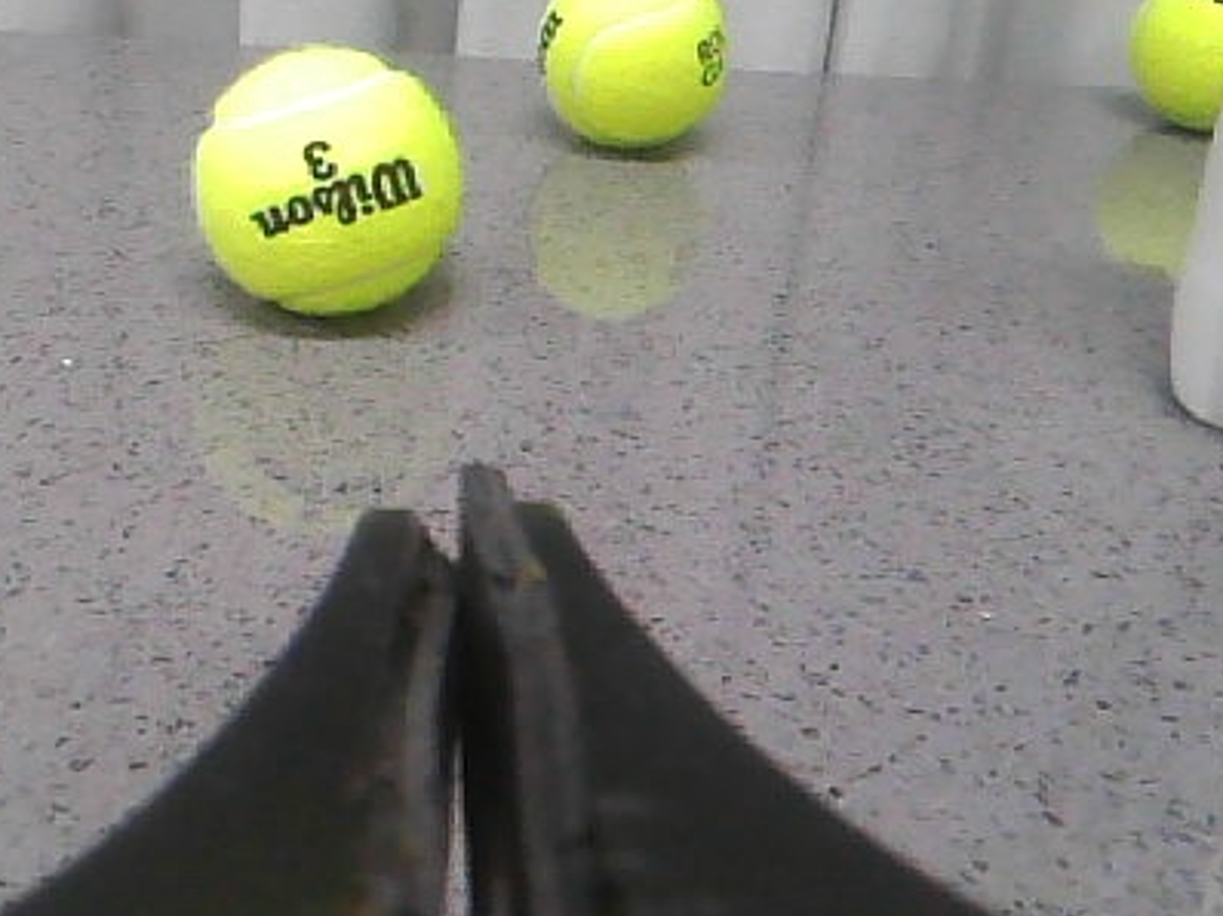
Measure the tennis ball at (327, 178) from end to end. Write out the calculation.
True size ~ 6.7 cm
Opposite edges: (327, 47), (327, 315)
Size in the image = 315 - 47 = 268 px
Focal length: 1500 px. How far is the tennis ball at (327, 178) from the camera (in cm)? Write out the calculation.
Depth = focal length * true size / size in the image = 1500 * 6.7 / 268 = 37.5 cm
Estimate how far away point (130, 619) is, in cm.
26.9
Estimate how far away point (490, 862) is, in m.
0.100
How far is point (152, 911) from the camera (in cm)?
6.5
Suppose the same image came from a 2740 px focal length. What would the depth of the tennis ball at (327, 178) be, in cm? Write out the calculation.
Depth = focal length * true size / size in the image = 2740 * 6.7 / 268 = 68.5 cm
